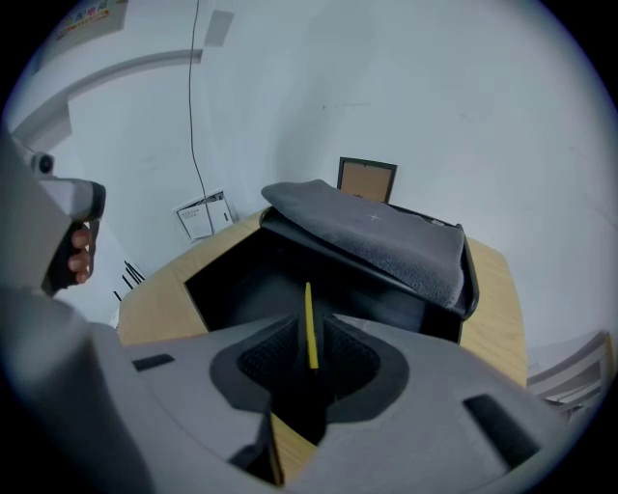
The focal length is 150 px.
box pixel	[247, 279]
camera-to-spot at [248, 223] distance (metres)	0.318
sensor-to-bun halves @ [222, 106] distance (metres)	not in this picture
